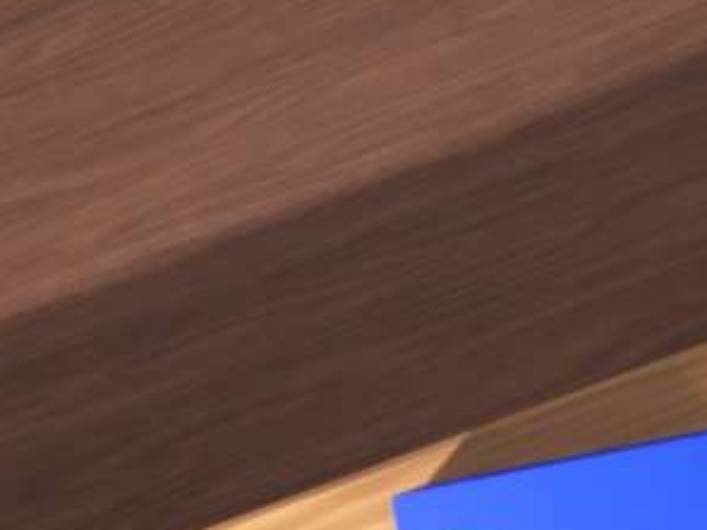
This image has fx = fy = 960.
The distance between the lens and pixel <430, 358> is 1.062 meters.
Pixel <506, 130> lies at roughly 1.074 meters from the camera.
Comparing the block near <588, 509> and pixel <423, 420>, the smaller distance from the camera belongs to the block near <588, 509>.
